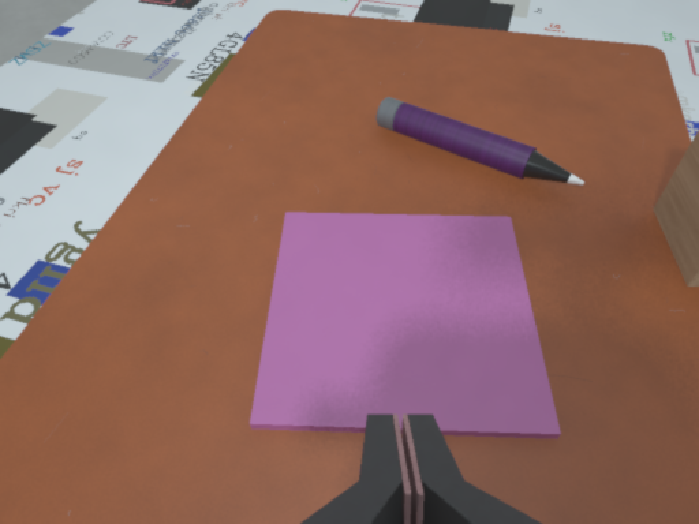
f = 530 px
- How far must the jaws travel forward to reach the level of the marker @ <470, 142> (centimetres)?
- That'd be 17.9 cm.
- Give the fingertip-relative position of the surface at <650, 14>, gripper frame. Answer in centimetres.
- That's 21.3 cm right, 15.9 cm up and 32.9 cm forward.
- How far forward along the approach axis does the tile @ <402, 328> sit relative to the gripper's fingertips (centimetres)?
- Roughly 9.9 cm ahead of the tips.
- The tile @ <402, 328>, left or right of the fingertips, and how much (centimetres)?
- About 1.0 cm right.
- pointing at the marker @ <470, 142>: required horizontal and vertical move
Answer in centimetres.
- Needs 5.1 cm right and 6.6 cm up to point at the marker @ <470, 142>.
